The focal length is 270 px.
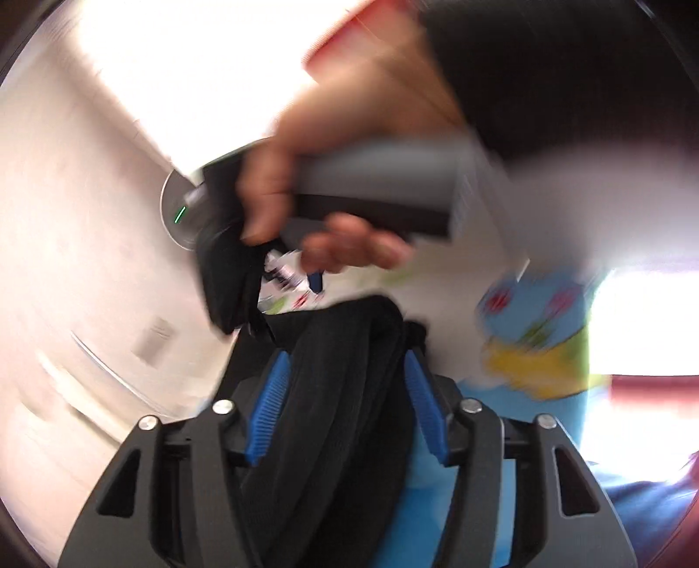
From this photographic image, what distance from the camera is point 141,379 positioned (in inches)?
27.38

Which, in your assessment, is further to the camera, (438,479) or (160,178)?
(160,178)

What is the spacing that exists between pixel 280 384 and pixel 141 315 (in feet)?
3.051

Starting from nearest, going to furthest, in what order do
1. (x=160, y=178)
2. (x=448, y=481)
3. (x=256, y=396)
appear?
(x=256, y=396) < (x=448, y=481) < (x=160, y=178)

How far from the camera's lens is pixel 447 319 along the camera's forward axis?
0.230m

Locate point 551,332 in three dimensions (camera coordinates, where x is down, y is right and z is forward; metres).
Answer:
(0.030, 0.138, 0.142)

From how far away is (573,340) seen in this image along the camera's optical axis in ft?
0.410

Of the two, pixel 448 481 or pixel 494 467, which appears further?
pixel 448 481

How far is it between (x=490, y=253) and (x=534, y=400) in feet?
0.531

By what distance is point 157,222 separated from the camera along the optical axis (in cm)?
76.6

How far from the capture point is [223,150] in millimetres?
441

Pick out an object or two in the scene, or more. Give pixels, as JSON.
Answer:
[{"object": "pants", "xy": [332, 437]}]

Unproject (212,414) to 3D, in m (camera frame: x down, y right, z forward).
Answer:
(0.039, -0.042, 0.069)

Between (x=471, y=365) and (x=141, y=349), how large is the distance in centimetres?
98.3

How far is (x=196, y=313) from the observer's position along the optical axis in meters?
0.845

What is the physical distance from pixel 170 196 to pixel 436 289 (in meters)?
0.671

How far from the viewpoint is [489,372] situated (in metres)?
0.162

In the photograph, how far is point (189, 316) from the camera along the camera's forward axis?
2.719 feet
